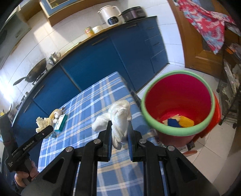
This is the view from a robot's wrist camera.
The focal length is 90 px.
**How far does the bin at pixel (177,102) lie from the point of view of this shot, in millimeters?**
371 millimeters

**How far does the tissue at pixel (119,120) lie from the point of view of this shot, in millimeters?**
99 millimeters

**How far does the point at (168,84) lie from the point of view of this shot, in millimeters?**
334 millimeters

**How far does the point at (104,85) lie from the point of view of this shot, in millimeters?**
435 millimeters

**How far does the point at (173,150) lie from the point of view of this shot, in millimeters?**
60 millimeters

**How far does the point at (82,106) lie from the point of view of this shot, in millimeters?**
390 millimeters

